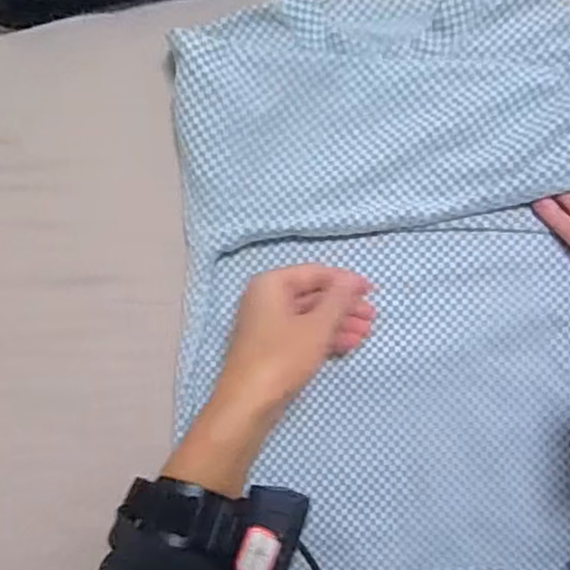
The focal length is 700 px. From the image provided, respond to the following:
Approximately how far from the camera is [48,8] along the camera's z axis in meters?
0.569

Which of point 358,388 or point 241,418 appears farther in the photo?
point 358,388

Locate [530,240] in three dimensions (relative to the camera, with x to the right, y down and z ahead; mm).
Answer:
(180, -32, 507)

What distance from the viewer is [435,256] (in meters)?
0.514

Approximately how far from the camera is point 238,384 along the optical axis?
0.405m

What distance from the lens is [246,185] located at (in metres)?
0.521

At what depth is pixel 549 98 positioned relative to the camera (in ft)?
1.666

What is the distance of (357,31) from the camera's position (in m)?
0.538

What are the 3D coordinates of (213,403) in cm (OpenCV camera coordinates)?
(-4.1, 6.9, 40.4)

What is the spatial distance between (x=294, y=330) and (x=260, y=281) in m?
0.044

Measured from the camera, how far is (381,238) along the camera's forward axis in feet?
1.707

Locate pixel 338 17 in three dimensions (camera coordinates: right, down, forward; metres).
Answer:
(0.041, -0.193, 0.541)

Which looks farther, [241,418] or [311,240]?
[311,240]

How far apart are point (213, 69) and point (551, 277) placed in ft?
0.930

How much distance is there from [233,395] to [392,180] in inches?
8.29

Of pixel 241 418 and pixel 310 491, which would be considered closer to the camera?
pixel 241 418

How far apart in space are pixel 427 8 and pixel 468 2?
1.14 inches

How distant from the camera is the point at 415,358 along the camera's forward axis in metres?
0.507

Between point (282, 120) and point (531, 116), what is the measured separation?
0.585ft

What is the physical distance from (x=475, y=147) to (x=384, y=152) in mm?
66

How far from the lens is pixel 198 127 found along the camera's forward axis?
1.707 ft
